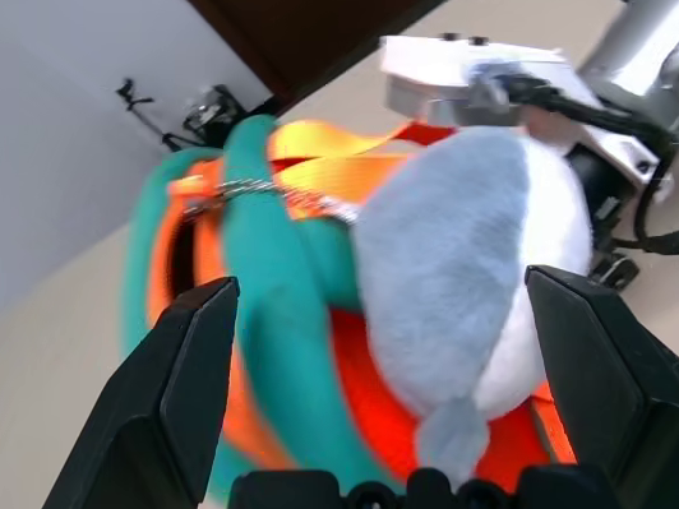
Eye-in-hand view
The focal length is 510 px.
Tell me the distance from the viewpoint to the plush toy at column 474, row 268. 12.3 centimetres.
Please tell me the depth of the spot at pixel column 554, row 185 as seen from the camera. 12.6 centimetres.
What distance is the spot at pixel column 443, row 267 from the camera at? 12.5 centimetres.
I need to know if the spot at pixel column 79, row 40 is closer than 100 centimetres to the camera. No.
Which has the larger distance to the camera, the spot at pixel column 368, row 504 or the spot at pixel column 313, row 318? The spot at pixel column 313, row 318.
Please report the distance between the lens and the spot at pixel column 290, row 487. 6.5 centimetres.
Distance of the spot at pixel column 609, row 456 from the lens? 8.1 centimetres.
